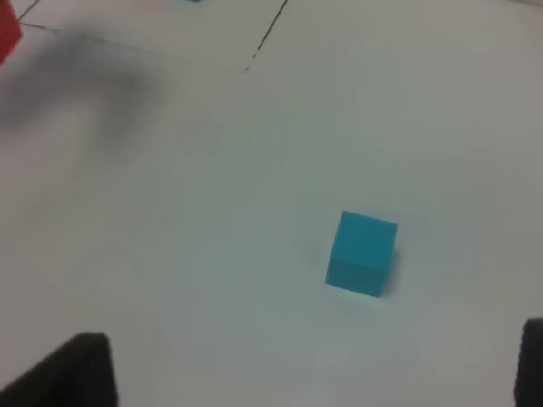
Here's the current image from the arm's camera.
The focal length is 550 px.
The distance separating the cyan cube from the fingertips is 260 mm.
